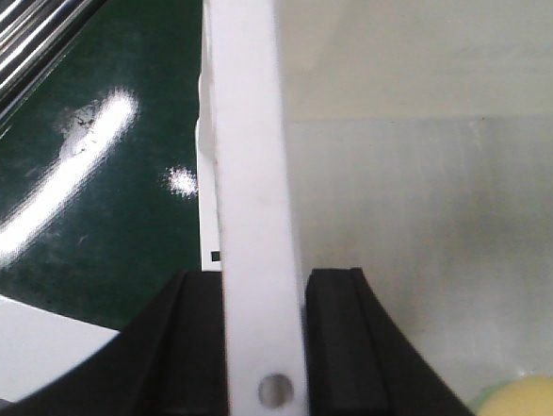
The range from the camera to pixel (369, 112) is 32.8 centimetres.
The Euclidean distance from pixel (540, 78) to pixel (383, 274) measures 16.4 centimetres.
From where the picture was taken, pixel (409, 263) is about 33.1 centimetres away.
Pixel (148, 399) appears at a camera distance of 7.0 centimetres.
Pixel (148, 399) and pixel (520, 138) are 36.1 centimetres apart.
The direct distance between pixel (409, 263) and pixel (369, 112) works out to 10.9 centimetres.
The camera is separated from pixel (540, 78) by 30.5 centimetres.
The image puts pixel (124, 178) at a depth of 42.9 centimetres.
